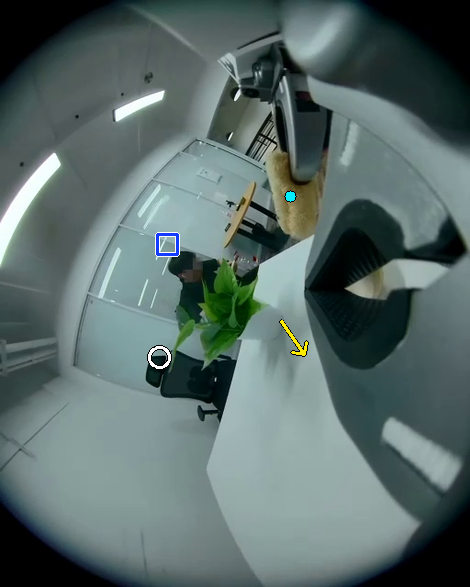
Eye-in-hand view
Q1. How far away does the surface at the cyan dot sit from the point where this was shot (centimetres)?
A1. 12.0 cm

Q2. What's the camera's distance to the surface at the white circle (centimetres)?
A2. 131.0 cm

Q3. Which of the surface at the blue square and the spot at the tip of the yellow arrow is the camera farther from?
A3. The surface at the blue square

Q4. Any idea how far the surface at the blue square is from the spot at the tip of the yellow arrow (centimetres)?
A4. 214.6 cm

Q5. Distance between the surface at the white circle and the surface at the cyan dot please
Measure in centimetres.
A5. 169.0 cm

